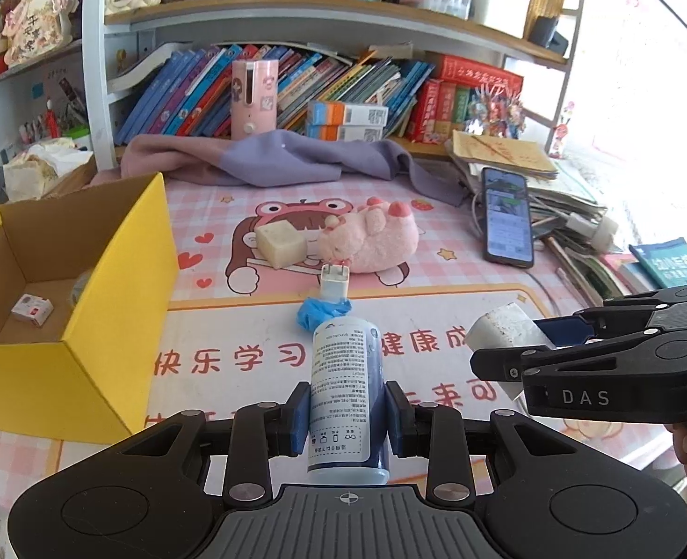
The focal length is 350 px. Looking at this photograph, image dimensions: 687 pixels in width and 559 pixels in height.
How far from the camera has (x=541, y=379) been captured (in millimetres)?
114

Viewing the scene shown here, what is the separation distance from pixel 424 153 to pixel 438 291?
392 mm

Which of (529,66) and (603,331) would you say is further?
(529,66)

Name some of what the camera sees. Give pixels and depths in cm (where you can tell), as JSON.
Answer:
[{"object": "small white packet", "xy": [32, 309]}, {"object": "yellow cardboard box", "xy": [97, 310], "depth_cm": 16.8}]

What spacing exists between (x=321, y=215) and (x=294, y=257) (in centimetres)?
12.4

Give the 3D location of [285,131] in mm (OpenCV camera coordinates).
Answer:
(-97, -245, 536)

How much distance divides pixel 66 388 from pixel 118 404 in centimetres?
3.8

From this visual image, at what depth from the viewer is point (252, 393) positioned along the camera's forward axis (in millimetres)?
253

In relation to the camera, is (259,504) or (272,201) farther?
(272,201)

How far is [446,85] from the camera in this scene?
2.208ft

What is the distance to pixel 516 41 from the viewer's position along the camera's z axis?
50.3 cm

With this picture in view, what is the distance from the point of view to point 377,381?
0.129 metres

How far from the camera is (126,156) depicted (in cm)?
46.7

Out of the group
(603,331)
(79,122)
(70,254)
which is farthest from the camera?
(79,122)

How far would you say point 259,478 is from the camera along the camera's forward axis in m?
0.062

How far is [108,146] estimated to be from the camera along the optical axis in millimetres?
514

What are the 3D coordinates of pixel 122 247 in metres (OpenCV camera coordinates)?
(-0.154, -0.025, 0.209)

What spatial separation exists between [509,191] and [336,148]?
28.7 cm
